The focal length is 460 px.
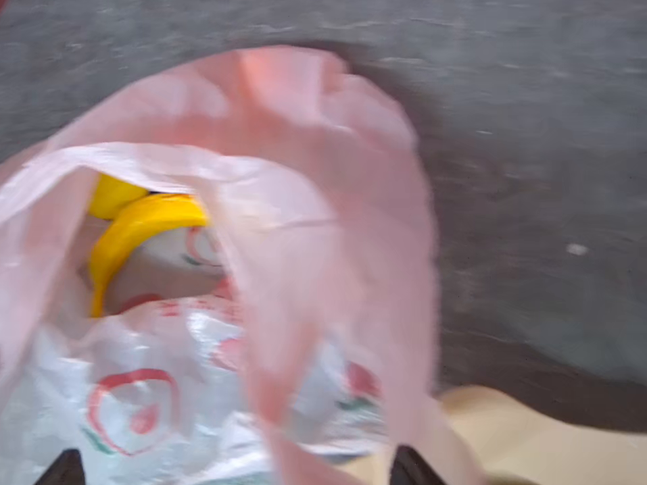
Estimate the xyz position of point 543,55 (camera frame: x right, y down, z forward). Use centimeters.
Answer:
(16.1, -13.5, 38.2)

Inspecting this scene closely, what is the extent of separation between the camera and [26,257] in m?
0.236

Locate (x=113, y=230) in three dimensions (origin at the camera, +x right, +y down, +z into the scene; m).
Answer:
(-0.177, -0.010, 0.355)

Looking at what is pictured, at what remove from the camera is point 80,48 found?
18.12 inches

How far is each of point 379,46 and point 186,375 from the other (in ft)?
0.986

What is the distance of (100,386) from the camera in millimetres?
257

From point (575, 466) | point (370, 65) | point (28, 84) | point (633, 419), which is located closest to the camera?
point (575, 466)

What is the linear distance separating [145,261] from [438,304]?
0.760 ft

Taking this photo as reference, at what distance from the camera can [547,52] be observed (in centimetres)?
38.2

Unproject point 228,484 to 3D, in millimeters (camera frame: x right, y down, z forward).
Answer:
(-68, 156, 316)

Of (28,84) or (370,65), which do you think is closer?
(370,65)

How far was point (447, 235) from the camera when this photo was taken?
35.0 centimetres

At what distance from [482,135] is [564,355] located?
151mm

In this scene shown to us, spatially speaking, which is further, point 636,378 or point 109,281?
point 109,281

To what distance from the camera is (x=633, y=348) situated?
0.317 metres

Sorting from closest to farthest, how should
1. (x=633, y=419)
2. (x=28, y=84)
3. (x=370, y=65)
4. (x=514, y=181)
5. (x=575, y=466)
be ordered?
(x=575, y=466), (x=633, y=419), (x=514, y=181), (x=370, y=65), (x=28, y=84)

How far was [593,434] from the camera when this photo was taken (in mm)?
258

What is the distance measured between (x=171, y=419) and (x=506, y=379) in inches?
8.22

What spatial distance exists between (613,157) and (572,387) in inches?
5.82

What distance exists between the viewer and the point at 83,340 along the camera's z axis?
26.4 cm

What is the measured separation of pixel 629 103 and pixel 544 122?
5.2 centimetres

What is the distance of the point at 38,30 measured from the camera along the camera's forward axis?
48.2 centimetres

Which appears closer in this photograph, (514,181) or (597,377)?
(597,377)
